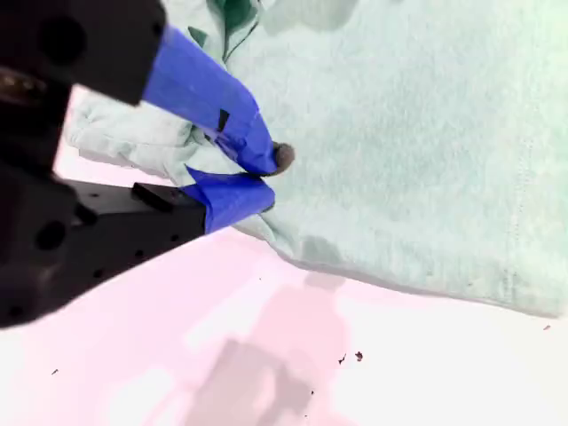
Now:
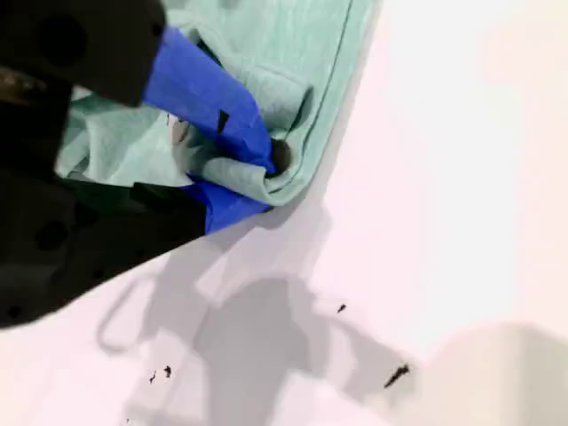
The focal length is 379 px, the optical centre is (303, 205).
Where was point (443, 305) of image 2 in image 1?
out of view
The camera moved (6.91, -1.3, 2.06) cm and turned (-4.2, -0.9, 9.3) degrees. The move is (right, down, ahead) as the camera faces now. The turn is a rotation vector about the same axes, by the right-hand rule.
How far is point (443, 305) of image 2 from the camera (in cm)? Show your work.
Same point in image 1: out of view, so can't triangulate
Estimated depth ≈ 7.9 cm
